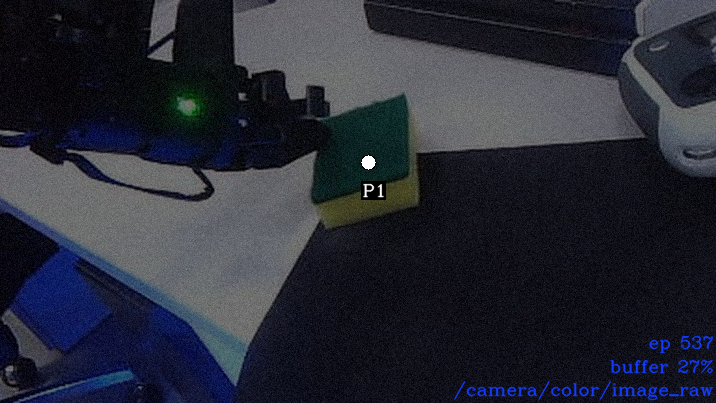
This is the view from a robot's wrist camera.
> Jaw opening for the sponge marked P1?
7.3 centimeters
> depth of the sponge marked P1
57.4 centimeters
